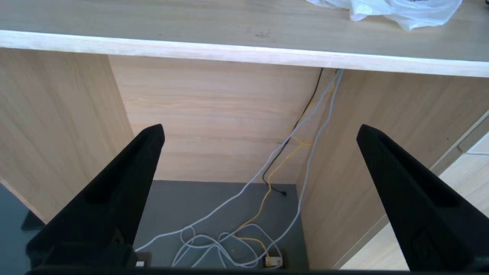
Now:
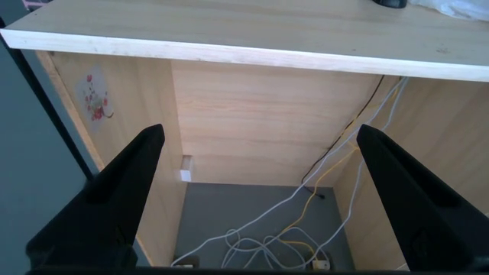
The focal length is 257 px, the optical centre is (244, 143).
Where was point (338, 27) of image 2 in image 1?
[162, 13]
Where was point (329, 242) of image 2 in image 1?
[285, 239]
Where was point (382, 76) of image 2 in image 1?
[321, 70]
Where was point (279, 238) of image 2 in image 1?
[234, 235]
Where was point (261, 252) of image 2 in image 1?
[215, 248]
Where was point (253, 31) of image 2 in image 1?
[57, 17]
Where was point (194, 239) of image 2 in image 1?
[149, 235]
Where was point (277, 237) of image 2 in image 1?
[232, 233]
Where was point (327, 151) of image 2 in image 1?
[282, 147]
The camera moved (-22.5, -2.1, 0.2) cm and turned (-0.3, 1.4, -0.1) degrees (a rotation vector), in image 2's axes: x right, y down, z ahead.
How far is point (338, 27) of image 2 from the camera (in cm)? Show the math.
Match in image 1: (162, 13)
Lens distortion: small
With the camera's turn undone = (162, 13) rotated by (0.3, -1.4, 0.1) degrees = (155, 10)
Parallax in x = 155 - 338 = -183 px
Pixels from centre = 155 - 244 = -89 px
Depth = (focal length * move right - pixels from centre * move ahead) / parallax = (257 * (-22.5) - (-89) * 0.2) / (-183) = (-5782.5 - (-17.8)) / (-183) = -5764.7 / (-183) = 31.5 cm
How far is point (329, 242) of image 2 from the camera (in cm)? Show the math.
Match in image 1: (285, 239)
Lens distortion: small
With the camera's turn undone = (285, 239) rotated by (0.3, -1.4, 0.1) degrees = (278, 237)
Parallax in x = 278 - 329 = -51 px
Pixels from centre = 278 - 244 = 34 px
Depth = (focal length * move right - pixels from centre * move ahead) / parallax = (257 * (-22.5) - 34 * 0.2) / (-51) = (-5782.5 - 6.8) / (-51) = -5789.3 / (-51) = 113.5 cm
